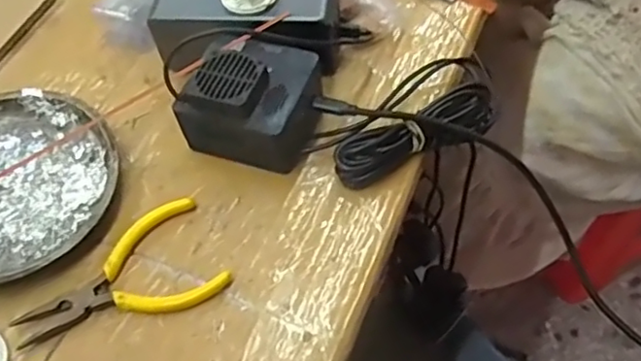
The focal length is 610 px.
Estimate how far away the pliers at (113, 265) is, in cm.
36.2
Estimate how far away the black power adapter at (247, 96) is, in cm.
40.4
